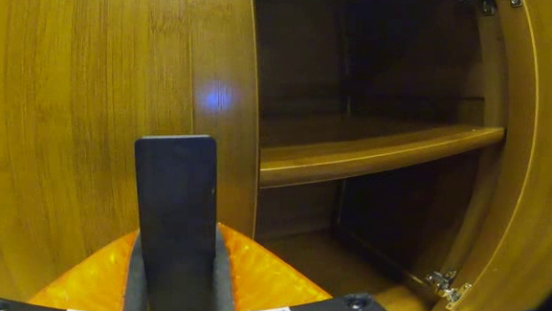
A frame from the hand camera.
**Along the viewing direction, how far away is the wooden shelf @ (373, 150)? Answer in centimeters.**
Its depth is about 23.4 centimeters.

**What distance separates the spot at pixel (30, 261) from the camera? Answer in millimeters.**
Around 135 millimeters.

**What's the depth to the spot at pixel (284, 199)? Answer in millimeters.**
The spot at pixel (284, 199) sits about 604 millimeters away.

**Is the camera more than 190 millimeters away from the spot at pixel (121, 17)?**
nope

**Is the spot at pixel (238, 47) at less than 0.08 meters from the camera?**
nope

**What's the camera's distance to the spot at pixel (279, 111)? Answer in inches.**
Approximately 21.6 inches.

